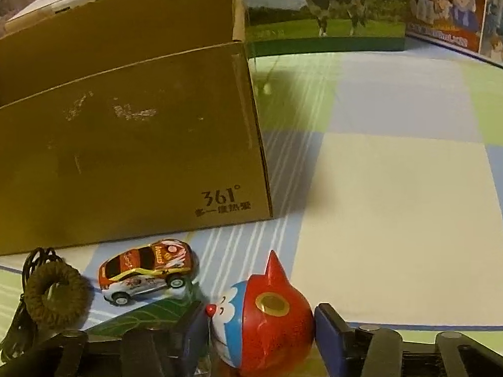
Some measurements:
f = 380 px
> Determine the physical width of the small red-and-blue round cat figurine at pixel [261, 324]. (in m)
0.037 metres
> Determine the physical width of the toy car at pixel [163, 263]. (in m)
0.028 metres
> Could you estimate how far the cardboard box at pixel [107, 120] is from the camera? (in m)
0.182 metres
